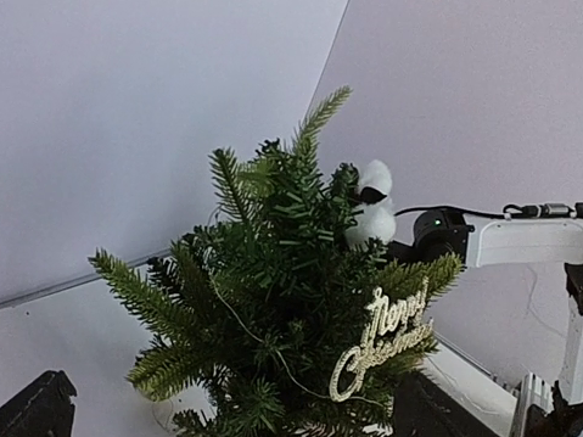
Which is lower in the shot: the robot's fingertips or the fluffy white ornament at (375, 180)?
the robot's fingertips
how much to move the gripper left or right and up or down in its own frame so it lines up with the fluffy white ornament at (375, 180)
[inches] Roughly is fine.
4 inches to the right and 1 inch down
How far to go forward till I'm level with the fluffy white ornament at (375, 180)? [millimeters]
186 millimeters
